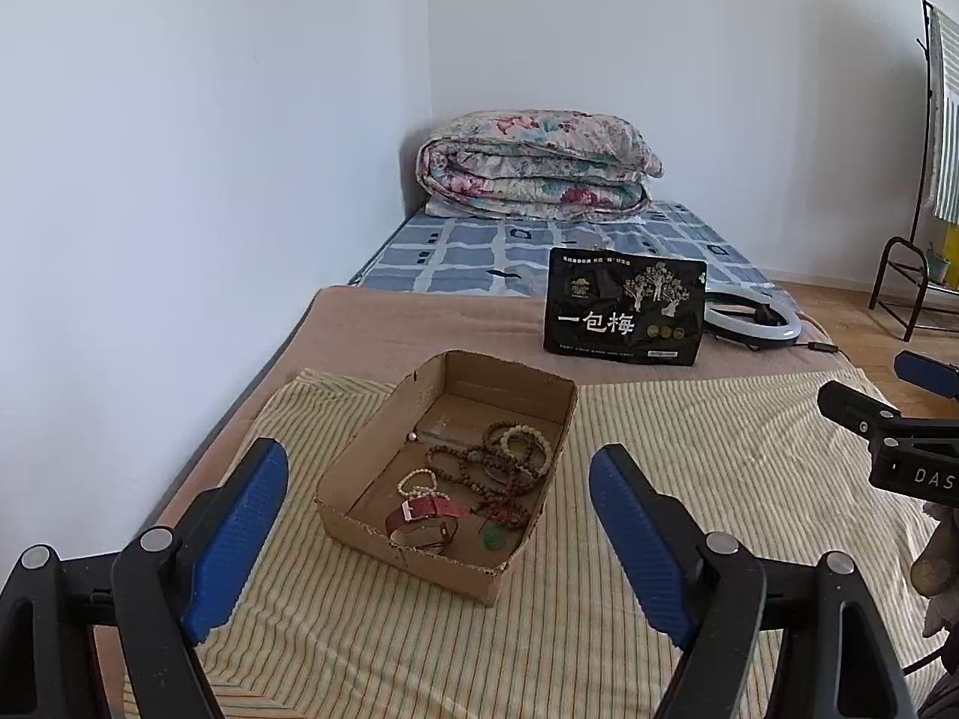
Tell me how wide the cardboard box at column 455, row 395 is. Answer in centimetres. Best guess: 18.6 cm.
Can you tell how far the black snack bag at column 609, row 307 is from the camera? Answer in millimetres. 617 mm or so.
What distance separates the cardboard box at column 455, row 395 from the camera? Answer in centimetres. 55.5 cm or so.
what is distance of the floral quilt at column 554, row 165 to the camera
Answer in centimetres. 126.9 cm.
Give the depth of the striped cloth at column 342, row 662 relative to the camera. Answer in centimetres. About 26.8 cm from the camera.
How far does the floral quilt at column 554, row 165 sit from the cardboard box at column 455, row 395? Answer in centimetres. Estimated: 96.1 cm.
